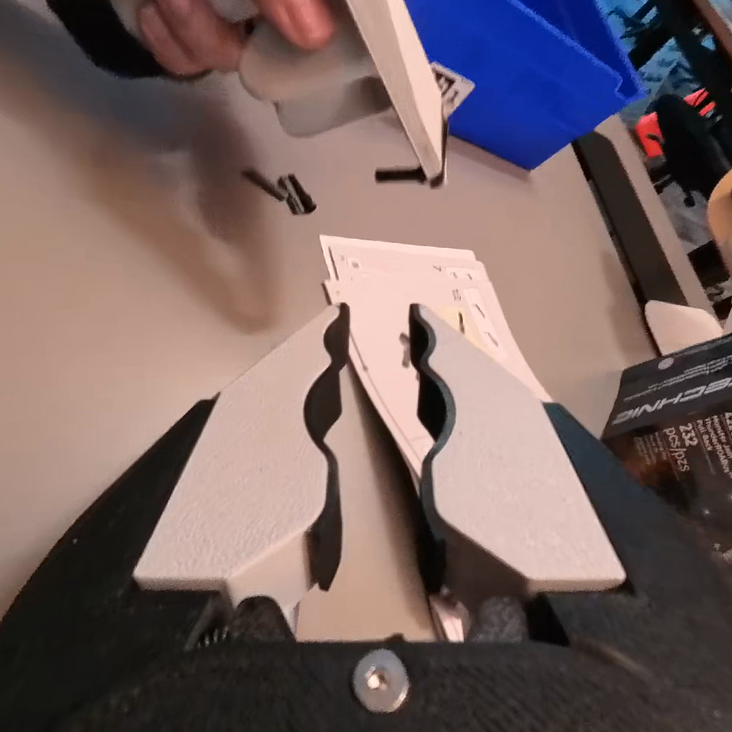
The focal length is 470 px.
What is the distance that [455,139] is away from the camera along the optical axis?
38.4 cm

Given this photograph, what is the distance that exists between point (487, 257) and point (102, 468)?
0.28 meters

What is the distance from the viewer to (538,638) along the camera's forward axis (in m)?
0.06

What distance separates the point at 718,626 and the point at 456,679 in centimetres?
3.5

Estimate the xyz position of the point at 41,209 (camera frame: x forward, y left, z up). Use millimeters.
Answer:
(191, 128, 63)

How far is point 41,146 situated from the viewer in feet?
0.66

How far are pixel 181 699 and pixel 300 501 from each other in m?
0.03

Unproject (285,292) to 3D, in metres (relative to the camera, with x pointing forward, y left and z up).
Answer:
(0.237, 0.039, 0.038)

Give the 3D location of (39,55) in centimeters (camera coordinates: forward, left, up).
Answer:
(21.5, 14.7, 14.2)

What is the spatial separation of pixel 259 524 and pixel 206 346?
147mm

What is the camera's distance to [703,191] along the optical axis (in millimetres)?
1985

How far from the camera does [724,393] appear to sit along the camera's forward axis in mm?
268

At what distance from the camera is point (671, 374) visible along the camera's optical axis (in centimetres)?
32.5

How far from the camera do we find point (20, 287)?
17.6 cm

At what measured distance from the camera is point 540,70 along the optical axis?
0.33m

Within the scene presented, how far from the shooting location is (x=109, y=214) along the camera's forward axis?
0.20 m
